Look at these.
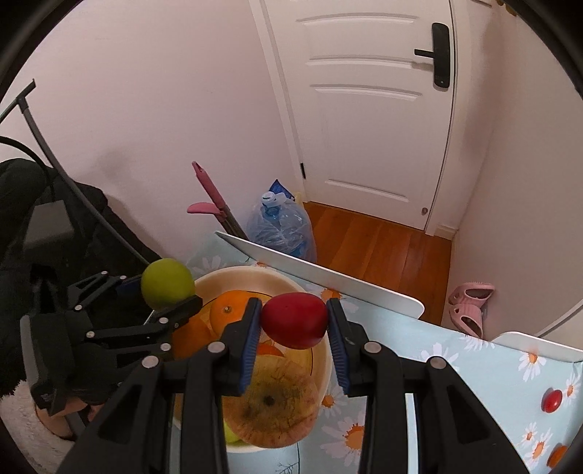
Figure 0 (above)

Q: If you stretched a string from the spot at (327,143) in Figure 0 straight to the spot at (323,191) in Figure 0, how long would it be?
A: 34.2 cm
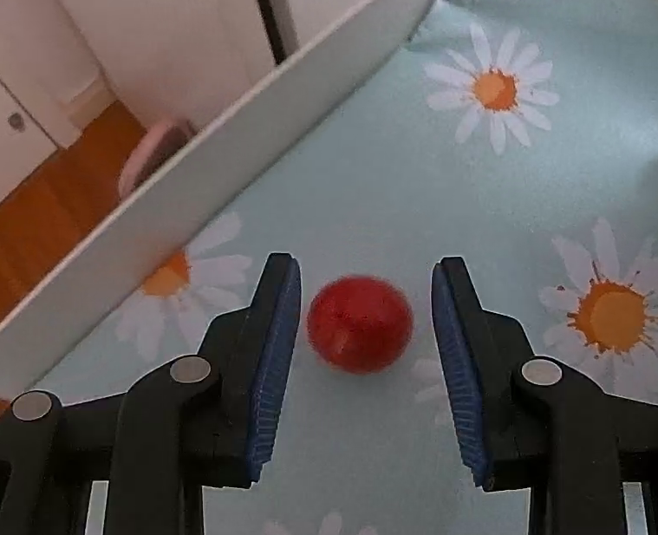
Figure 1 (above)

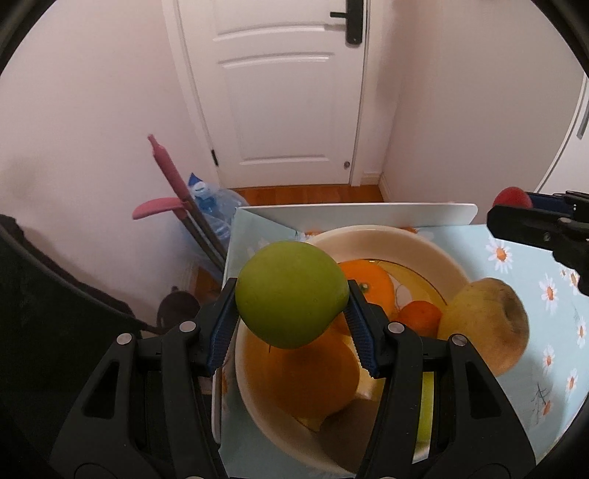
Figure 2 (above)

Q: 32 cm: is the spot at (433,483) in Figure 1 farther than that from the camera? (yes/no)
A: no
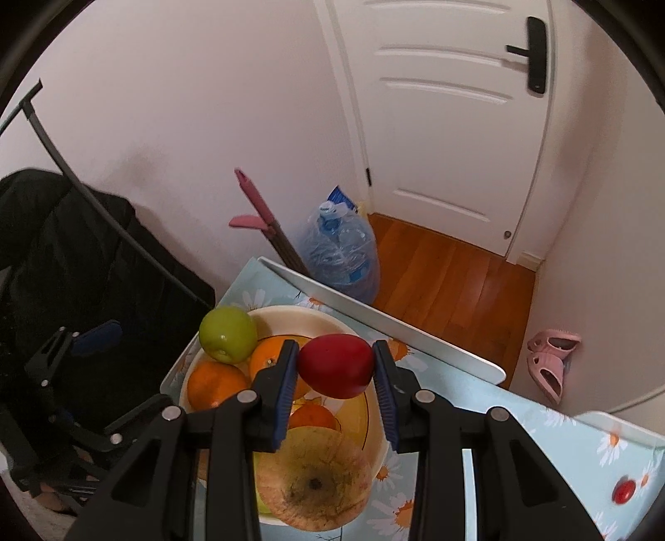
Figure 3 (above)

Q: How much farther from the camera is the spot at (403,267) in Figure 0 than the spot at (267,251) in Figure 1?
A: 86.1 cm
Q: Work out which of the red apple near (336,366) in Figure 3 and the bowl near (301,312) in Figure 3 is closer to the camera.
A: the red apple
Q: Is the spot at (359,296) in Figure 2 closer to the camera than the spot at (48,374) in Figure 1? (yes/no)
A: yes
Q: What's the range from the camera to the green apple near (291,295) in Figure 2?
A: 8.1 cm
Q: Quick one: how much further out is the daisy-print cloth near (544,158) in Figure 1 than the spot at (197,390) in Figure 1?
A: 10.8 cm
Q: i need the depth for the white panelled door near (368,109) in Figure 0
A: 79.0 cm
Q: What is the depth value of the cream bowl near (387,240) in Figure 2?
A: 18.8 cm
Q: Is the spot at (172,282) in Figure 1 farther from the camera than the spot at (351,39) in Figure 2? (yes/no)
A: no
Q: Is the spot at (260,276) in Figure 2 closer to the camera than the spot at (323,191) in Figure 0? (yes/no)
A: yes
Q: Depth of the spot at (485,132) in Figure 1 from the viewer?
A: 19.2 cm
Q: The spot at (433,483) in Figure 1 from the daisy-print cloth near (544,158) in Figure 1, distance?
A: 12.3 cm
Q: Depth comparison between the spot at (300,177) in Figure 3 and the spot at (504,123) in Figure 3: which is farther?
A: the spot at (300,177) in Figure 3
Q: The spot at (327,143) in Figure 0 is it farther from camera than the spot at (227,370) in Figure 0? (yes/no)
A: yes
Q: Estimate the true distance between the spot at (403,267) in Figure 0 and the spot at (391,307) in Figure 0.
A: 96.1 cm
